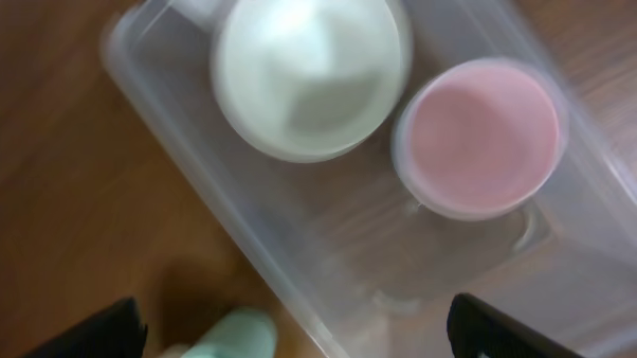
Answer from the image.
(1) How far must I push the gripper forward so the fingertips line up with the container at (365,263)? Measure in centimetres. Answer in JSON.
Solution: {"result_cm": 18.0}
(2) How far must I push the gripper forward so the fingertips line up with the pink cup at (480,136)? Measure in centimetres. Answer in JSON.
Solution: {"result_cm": 11.6}
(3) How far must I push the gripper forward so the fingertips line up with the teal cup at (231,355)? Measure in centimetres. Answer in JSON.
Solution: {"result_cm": 10.5}
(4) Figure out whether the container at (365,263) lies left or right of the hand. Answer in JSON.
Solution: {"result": "right"}
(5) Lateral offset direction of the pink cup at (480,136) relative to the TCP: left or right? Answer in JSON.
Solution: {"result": "right"}
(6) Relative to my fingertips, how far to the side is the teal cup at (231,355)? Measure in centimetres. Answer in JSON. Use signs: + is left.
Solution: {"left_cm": 5.1}
